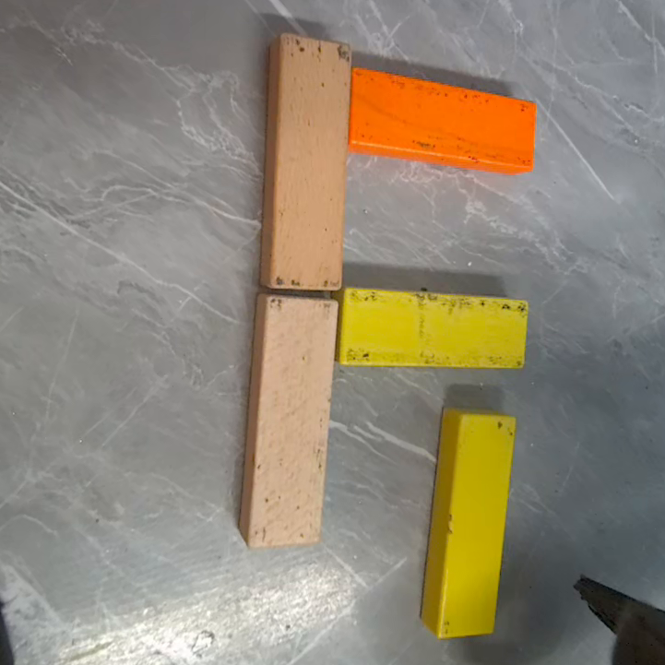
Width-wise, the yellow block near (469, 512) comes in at 0.033 metres.
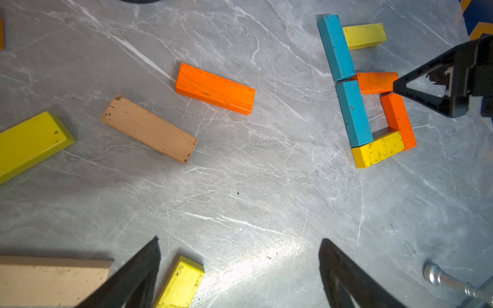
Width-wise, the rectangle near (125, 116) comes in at 0.029 metres.
